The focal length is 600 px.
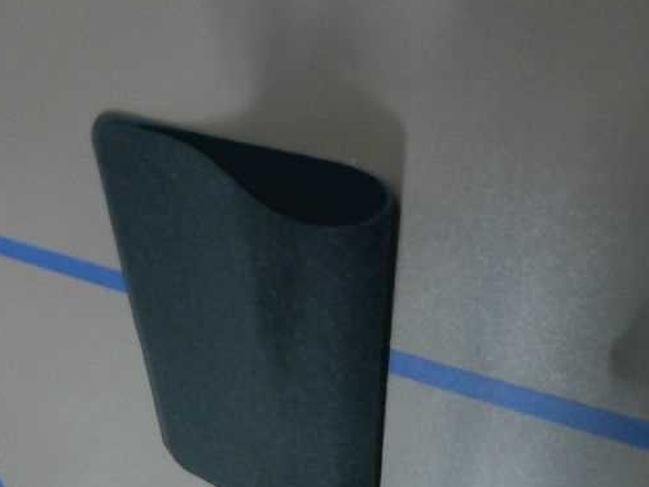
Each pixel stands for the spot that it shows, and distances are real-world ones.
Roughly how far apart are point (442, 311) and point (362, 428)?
6.1 cm

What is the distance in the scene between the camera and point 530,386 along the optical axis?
0.169 meters

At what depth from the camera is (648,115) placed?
0.118m

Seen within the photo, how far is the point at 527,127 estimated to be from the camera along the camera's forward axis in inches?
5.14

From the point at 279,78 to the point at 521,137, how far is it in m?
0.062

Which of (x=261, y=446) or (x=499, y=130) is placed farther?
(x=261, y=446)

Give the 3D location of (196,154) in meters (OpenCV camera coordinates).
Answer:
(-0.037, -0.026, 0.174)

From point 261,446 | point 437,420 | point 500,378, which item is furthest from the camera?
point 261,446

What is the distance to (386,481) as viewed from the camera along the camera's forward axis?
0.728 feet

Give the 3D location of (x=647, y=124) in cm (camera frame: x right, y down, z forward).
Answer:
(6.6, -2.4, 11.9)

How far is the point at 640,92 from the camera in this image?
0.117m

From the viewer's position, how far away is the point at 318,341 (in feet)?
0.603

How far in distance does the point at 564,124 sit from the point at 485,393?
0.087 m

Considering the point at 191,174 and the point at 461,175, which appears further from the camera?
the point at 191,174

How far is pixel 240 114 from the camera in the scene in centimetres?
16.4

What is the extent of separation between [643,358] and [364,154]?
87mm

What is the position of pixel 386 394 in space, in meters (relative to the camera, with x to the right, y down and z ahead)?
(0.021, 0.050, 0.199)

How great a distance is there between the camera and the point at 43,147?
21.0cm

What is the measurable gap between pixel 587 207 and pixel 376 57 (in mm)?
59

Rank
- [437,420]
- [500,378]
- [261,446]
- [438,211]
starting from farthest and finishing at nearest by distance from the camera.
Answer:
[261,446]
[437,420]
[500,378]
[438,211]

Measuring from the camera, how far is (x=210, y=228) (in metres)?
0.186

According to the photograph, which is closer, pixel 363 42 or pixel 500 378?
pixel 363 42

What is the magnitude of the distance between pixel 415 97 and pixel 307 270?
5.8 cm
